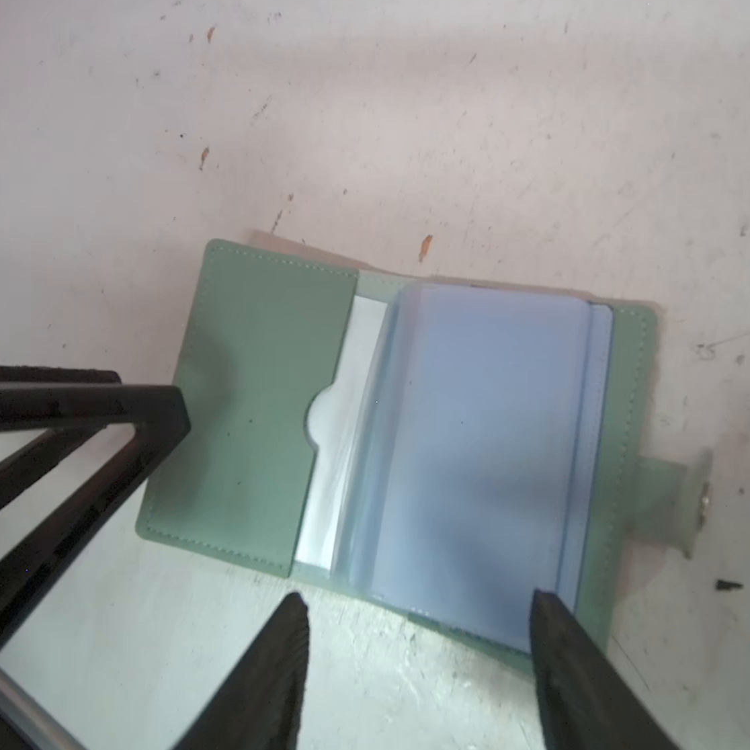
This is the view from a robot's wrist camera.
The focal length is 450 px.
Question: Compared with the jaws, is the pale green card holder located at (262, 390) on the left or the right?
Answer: Left

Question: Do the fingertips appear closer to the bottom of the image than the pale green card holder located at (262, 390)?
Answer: Yes

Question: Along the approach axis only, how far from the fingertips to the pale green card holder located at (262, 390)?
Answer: About 80 millimetres

